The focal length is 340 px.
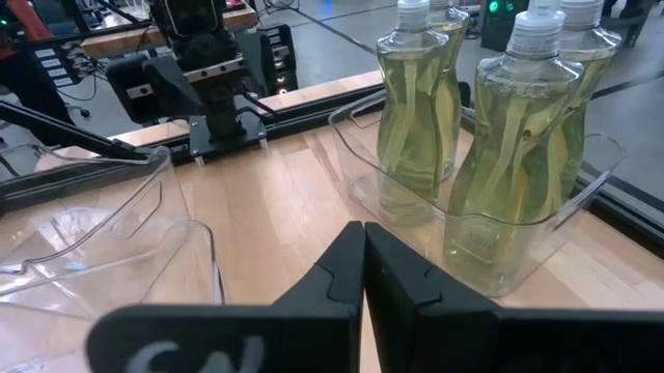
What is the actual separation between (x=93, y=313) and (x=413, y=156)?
0.36 metres

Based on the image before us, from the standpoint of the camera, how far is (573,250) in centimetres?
33.7

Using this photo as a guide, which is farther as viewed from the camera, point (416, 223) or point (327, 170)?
point (327, 170)

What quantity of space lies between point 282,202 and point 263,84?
0.567ft

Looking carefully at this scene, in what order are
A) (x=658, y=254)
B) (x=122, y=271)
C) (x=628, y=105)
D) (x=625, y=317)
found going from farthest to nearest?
1. (x=628, y=105)
2. (x=122, y=271)
3. (x=658, y=254)
4. (x=625, y=317)

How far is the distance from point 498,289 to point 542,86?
0.19 meters

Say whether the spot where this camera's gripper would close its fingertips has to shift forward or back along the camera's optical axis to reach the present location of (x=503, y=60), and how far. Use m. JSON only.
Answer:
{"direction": "forward", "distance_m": 0.113}

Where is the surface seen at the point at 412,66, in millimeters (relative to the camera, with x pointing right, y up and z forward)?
(73, 104, 298)

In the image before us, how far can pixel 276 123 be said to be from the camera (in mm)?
591

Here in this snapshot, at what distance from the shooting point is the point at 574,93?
219 millimetres

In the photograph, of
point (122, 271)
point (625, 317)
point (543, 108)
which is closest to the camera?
point (625, 317)

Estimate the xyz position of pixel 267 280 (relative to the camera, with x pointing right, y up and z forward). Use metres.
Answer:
(-0.066, -0.100, 0.350)

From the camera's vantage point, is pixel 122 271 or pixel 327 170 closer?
pixel 122 271

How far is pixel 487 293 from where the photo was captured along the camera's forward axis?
30.9 centimetres

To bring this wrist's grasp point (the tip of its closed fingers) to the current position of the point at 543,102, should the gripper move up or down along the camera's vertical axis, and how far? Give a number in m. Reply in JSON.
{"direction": "up", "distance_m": 0.071}

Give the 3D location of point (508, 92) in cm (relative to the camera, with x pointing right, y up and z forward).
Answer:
(11.5, 5.9, 21.6)

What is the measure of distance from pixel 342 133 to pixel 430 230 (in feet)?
0.83

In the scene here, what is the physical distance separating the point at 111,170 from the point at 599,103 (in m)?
2.95

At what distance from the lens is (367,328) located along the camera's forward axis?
11.62 inches

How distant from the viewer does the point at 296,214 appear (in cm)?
42.5

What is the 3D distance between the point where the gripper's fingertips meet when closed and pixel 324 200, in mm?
333

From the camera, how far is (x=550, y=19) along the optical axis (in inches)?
7.77

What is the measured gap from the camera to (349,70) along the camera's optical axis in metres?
3.28

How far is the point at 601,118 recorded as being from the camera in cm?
219.6

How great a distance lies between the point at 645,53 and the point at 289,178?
12.790 feet

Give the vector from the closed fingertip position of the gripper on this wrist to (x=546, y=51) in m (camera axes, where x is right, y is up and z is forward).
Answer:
(0.122, 0.100, 0.096)

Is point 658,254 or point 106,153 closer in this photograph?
point 658,254
